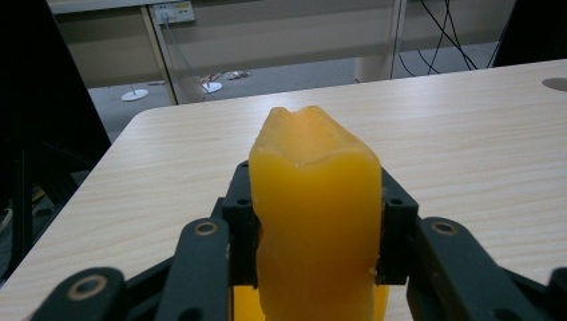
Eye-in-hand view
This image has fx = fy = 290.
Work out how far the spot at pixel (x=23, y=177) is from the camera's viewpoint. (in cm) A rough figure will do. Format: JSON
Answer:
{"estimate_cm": 98}
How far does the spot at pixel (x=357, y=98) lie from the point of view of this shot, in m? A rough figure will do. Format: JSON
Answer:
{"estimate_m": 0.38}
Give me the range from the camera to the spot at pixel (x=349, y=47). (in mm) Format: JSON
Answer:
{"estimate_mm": 1565}
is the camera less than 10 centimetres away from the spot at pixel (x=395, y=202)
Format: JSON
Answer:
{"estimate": true}
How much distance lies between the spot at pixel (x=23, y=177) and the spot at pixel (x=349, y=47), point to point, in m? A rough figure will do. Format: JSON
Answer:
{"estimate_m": 1.53}
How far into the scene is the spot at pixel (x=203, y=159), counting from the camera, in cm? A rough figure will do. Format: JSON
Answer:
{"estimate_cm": 29}
